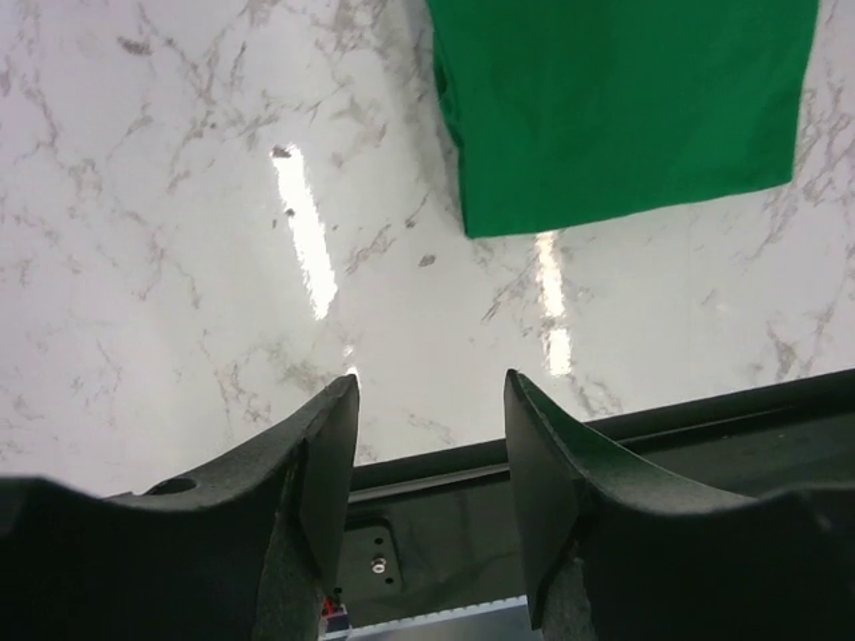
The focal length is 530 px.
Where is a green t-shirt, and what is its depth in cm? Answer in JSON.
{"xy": [592, 110], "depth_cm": 29.4}
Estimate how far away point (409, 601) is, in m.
0.415
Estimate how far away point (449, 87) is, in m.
0.282
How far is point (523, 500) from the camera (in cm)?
11.8
